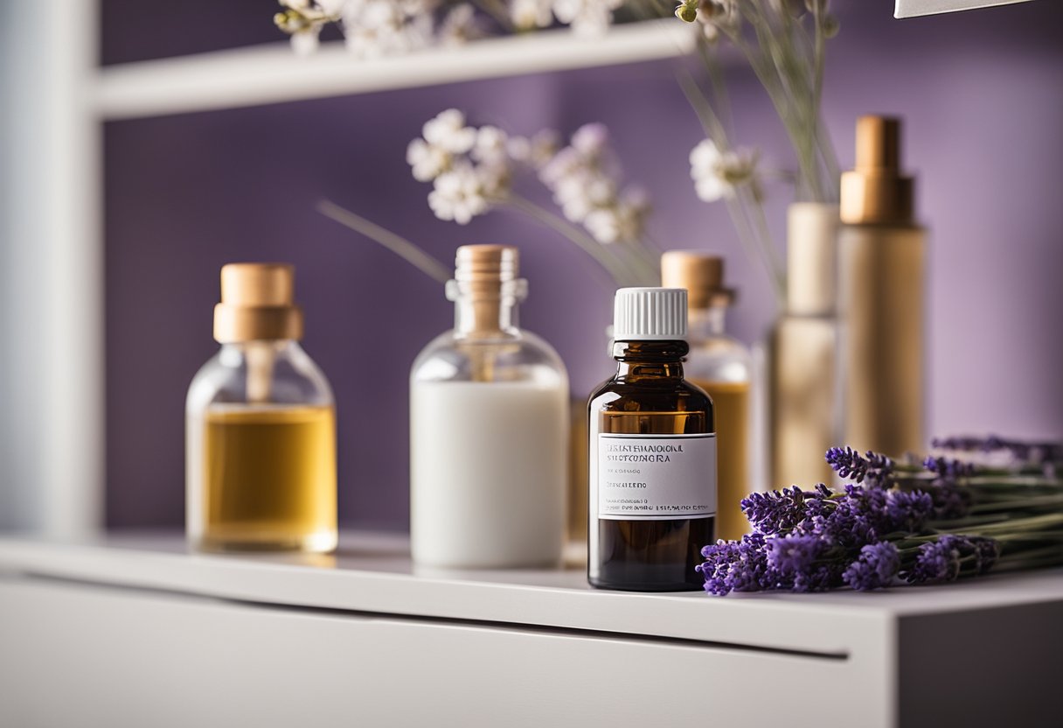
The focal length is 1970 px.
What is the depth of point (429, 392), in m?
0.60
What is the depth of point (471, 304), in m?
0.62
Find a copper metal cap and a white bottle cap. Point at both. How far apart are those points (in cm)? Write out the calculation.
Copper metal cap: at (877, 177), depth ≈ 62.5 cm
White bottle cap: at (649, 314), depth ≈ 54.3 cm
Gap in the image plane ≈ 8.9 cm
Depth gap = 62.5 − 54.3 = 8.2 cm
Straight-line distance = √(gap in the image plane² + depth gap²) = √(8.9² + 8.2²) = 12.1 cm
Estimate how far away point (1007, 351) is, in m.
0.68
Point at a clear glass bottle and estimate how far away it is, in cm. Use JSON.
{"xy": [487, 430], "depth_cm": 59.7}
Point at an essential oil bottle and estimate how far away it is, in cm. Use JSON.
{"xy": [649, 452], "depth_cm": 53.4}
